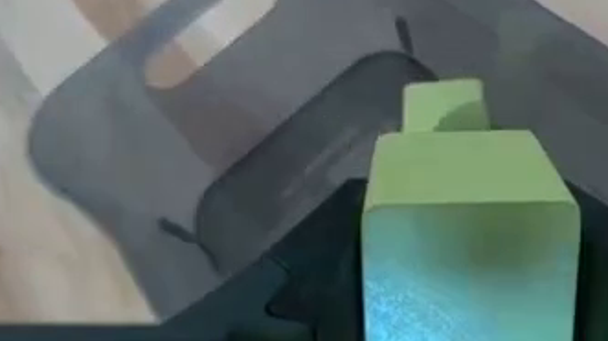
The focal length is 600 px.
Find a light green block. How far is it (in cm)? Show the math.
Position in the image: (471, 253)
Opposite edges: (364, 257), (577, 257)
Size in the image = 577 - 364 = 213 px
Physical size ≈ 2.9 cm
Depth = focal length × physical size / size in the image = 600 × 2.9 / 213 = 8.2 cm
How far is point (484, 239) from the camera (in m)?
0.081
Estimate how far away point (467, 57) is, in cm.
24.4
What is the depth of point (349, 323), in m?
0.082
